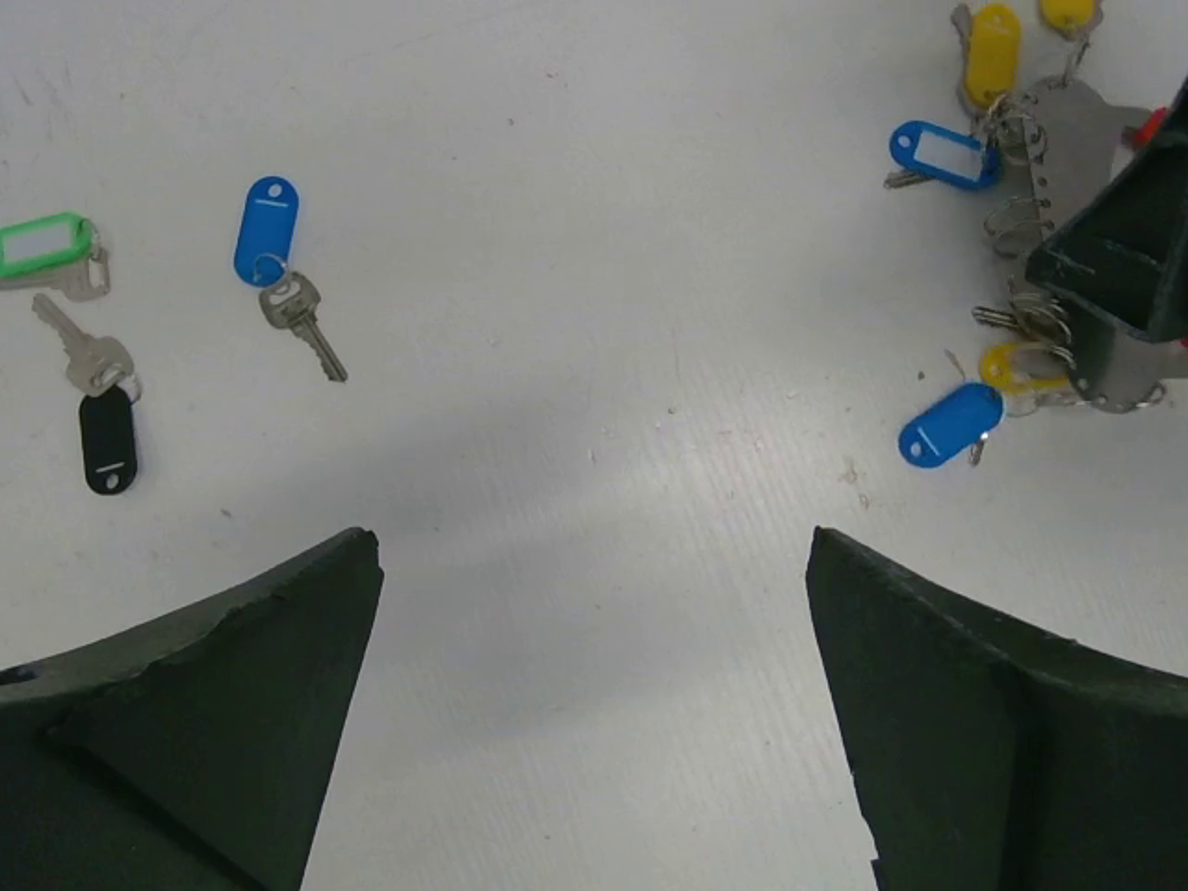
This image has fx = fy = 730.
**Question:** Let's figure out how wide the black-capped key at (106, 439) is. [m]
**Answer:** About 0.02 m.

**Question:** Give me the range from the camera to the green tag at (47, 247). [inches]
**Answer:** About 12 in.

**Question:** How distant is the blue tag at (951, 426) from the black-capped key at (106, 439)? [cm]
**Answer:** About 36 cm.

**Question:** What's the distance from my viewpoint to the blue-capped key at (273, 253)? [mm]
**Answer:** About 311 mm.

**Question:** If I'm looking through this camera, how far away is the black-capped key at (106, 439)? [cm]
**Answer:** About 30 cm.

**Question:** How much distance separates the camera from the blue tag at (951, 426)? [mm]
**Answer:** About 309 mm.

